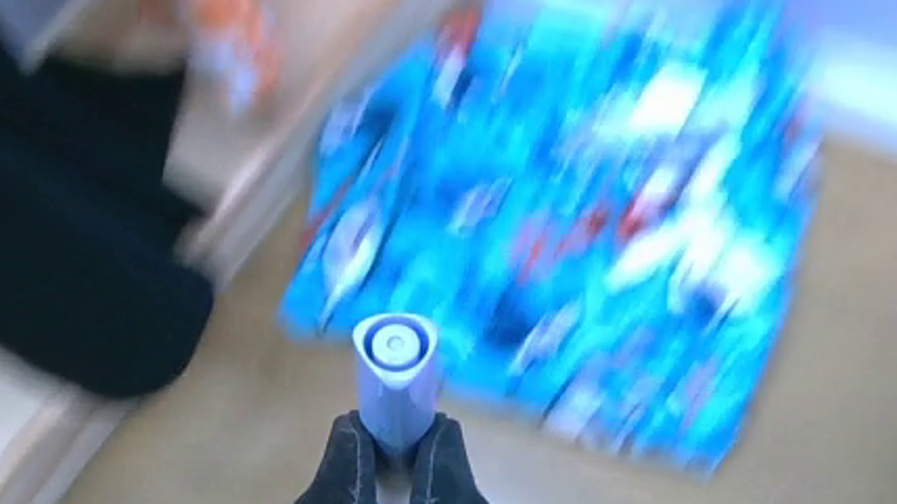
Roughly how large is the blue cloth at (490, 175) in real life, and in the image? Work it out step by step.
Real size ≈ 31.2 cm
Edges: (323, 134), (796, 252)
Size in the image = √((796 - 323)² + (252 - 134)²) = 487 px
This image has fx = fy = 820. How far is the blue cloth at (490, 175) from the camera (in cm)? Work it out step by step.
Distance from the camera = focal length × real size / size in the image = 820 × 31.2 / 487 = 52.5 cm
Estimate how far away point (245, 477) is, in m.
0.508
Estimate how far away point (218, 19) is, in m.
0.448
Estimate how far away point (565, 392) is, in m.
0.457
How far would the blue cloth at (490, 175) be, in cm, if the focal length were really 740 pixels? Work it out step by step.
Distance from the camera = focal length × real size / size in the image = 740 × 31.2 / 487 = 47.4 cm
